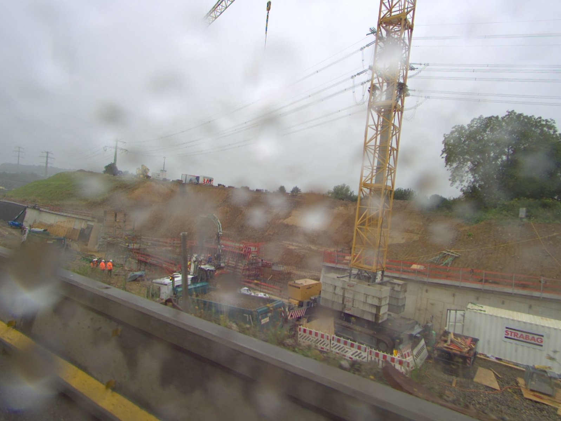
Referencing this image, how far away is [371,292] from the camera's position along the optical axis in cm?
2006

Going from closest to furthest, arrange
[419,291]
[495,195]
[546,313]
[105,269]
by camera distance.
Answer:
[546,313], [419,291], [105,269], [495,195]

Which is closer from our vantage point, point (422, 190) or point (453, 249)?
point (453, 249)

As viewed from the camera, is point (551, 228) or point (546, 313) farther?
point (551, 228)

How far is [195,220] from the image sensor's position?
2.82m

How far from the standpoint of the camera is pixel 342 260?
37152 millimetres

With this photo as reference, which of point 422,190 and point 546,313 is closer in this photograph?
point 546,313

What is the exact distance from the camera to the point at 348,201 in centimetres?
6736

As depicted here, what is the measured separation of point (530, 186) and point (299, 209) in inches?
1488

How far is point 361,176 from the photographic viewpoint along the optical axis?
2215 centimetres

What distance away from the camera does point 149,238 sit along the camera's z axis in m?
2.55

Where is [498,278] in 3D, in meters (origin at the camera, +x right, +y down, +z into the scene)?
(17.06, 5.12, 27.16)

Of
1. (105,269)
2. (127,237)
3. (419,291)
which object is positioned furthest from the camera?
(105,269)

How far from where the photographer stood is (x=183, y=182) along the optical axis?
274 centimetres

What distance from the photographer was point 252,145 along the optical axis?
2.96 metres

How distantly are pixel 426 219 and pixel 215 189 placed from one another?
53658 mm

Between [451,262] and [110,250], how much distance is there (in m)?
51.8

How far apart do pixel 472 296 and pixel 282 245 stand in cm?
3449

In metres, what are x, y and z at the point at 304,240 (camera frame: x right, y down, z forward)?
(4.16, 5.10, 61.12)

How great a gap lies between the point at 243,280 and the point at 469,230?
25.6 metres

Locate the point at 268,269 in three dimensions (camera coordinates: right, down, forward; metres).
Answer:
(-1.73, 7.94, 48.11)

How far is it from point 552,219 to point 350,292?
2796cm

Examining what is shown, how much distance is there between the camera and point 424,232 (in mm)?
49571
